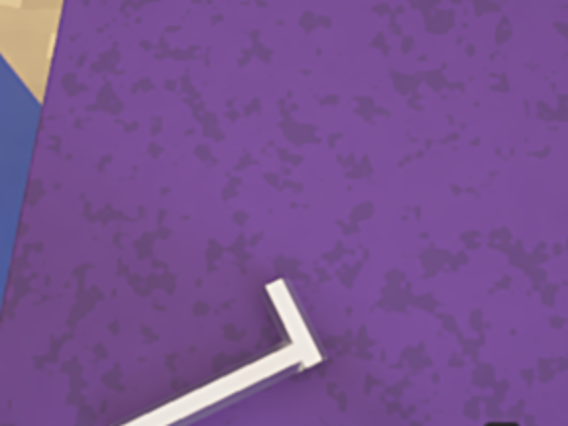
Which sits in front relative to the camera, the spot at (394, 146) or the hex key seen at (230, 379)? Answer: The hex key seen at (230, 379).
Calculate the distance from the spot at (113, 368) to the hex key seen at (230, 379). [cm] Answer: 3.7 cm.
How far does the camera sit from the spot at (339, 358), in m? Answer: 0.167 m.
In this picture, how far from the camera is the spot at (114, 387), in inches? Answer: 6.5 in.
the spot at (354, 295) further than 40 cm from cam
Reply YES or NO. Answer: NO.
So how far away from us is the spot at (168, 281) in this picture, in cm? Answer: 17.5 cm.
